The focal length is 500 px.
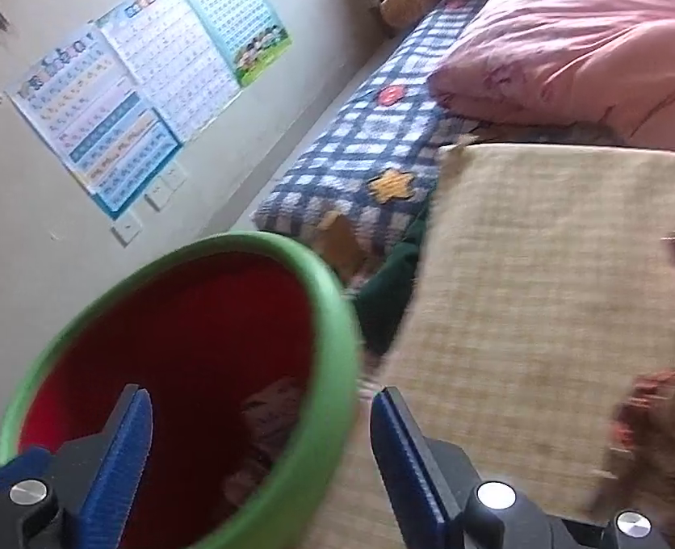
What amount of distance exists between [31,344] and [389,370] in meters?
1.453

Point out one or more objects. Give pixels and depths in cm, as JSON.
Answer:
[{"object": "mat", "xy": [524, 257], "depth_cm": 29.0}]

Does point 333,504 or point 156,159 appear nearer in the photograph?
point 333,504

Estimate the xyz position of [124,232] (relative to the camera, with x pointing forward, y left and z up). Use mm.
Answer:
(1565, 713, 146)

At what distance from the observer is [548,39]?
812 mm

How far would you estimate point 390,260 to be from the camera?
0.839m

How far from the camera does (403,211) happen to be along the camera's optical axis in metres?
0.879

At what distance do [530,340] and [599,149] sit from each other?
0.561 ft

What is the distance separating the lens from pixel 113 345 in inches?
13.98

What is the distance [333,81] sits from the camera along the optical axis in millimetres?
2327

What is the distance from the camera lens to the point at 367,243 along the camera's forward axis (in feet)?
2.978

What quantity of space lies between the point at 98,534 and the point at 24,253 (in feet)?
4.957

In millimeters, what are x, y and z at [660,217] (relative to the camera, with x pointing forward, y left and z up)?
(265, -207, 35)

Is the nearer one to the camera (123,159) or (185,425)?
(185,425)

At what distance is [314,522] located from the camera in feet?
0.740

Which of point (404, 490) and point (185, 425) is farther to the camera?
point (185, 425)

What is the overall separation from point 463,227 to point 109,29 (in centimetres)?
155.1

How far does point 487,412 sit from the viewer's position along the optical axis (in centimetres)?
23.6
